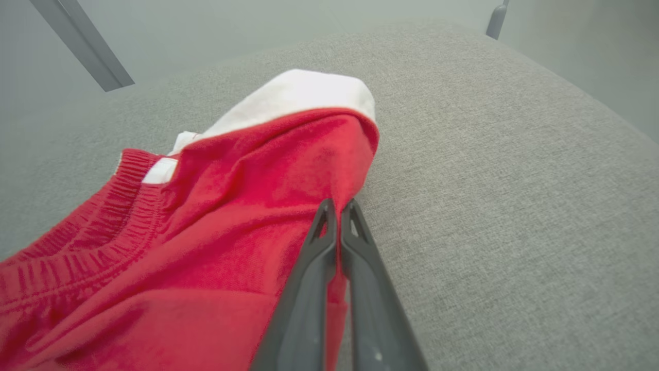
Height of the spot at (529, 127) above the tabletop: 0 millimeters.
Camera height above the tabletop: 136 millimeters.
